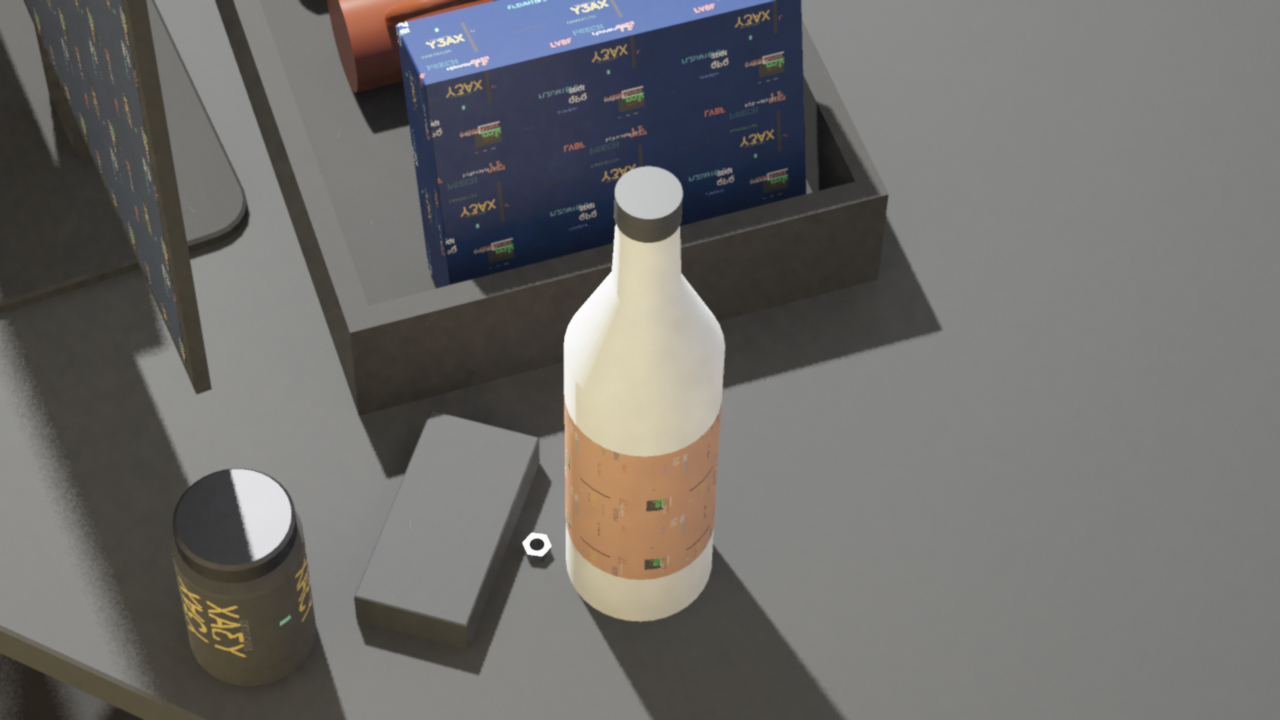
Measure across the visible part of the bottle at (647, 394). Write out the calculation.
Real size ≈ 7.4 cm
Edge pixels: (564, 394), (721, 394)
Size in the image = 721 − 564 = 157 px
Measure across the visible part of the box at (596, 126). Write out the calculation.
Real size ≈ 21.0 cm
Edge pixels: (413, 151), (803, 99)
Size in the image = √((803 − 413)² + (151 − 99)²) = 393 px
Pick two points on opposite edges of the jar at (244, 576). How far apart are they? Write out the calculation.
Real size ≈ 6.3 cm
Edge pixels: (178, 585), (307, 568)
Size in the image = √((307 − 178)² + (585 − 568)²) = 130 px
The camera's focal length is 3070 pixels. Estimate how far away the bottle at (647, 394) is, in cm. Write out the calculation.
Distance = focal length × real size / size in the image = 3070 × 7.4 / 157 = 144.7 cm
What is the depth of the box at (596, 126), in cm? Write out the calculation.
Distance = focal length × real size / size in the image = 3070 × 21.0 / 393 = 164.0 cm
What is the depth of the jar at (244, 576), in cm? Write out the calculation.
Distance = focal length × real size / size in the image = 3070 × 6.3 / 130 = 148.8 cm
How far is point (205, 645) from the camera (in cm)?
152.4
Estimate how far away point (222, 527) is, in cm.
147.3
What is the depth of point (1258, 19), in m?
1.83
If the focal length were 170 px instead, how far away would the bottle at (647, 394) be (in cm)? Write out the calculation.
Distance = focal length × real size / size in the image = 170 × 7.4 / 157 = 8.0 cm
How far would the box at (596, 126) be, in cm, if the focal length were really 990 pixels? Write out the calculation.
Distance = focal length × real size / size in the image = 990 × 21.0 / 393 = 52.9 cm
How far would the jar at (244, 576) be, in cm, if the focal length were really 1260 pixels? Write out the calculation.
Distance = focal length × real size / size in the image = 1260 × 6.3 / 130 = 61.1 cm
